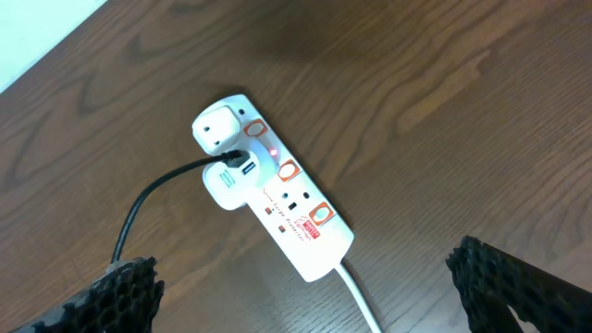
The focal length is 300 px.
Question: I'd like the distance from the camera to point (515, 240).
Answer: Approximately 11.5 in.

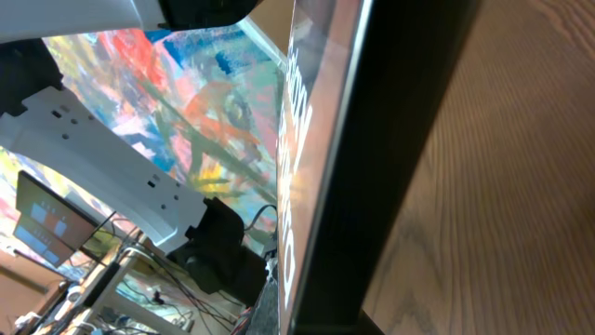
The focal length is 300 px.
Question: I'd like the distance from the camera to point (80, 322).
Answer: Approximately 44.9 in.

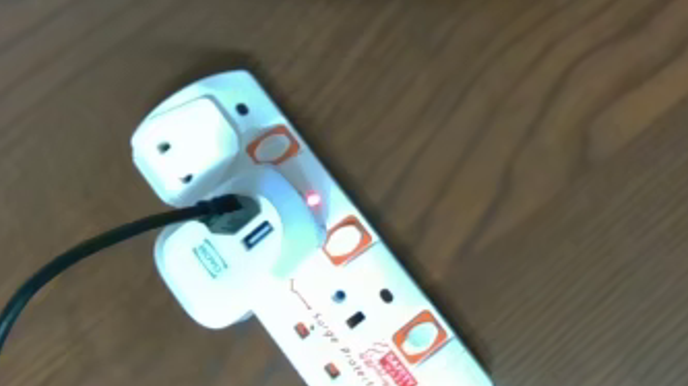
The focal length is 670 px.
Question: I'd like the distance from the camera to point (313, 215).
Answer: Approximately 11.3 in.

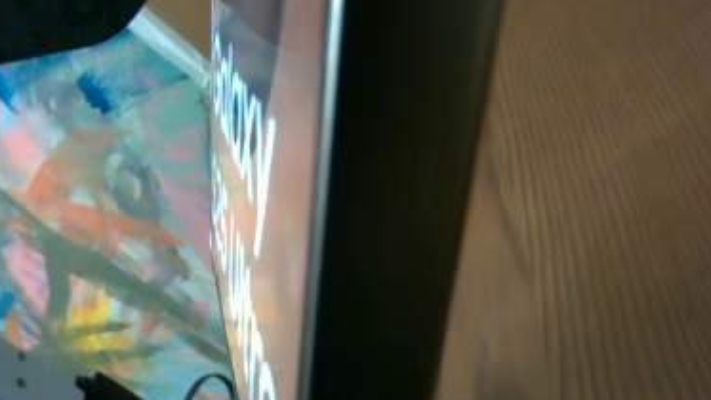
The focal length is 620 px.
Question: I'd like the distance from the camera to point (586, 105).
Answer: Approximately 18.9 in.

